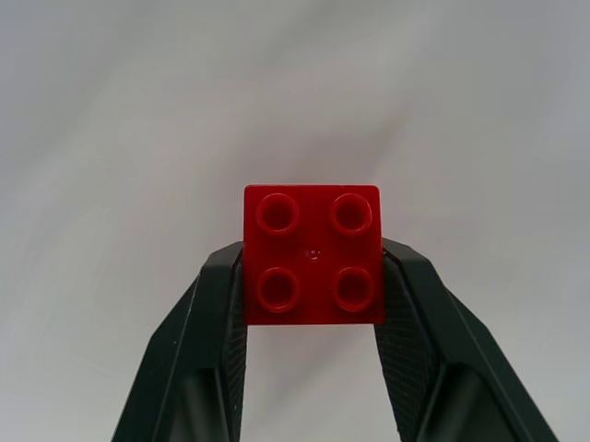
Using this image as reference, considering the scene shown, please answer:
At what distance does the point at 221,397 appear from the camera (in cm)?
6.1

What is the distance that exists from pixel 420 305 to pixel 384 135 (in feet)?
0.254

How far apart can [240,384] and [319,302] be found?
2.3 centimetres

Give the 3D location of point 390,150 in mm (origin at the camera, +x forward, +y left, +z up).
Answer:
(126, -35, 24)

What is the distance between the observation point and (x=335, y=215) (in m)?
0.082

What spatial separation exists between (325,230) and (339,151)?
0.169 ft

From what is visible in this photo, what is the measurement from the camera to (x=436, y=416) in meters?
0.063

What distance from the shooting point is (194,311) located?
2.59 inches

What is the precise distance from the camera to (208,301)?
2.65 inches

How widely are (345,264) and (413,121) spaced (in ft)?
0.238

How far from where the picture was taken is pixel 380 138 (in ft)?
0.417

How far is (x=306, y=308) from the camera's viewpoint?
0.261 ft

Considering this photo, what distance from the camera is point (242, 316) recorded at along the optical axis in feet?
0.261

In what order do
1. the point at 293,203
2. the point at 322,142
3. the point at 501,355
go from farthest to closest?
1. the point at 322,142
2. the point at 293,203
3. the point at 501,355

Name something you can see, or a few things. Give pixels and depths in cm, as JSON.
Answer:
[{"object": "red cube", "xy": [313, 254], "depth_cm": 8.2}]

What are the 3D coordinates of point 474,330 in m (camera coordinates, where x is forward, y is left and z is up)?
(0.062, -0.032, -0.019)

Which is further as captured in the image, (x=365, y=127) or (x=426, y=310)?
(x=365, y=127)

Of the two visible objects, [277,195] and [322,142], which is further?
[322,142]
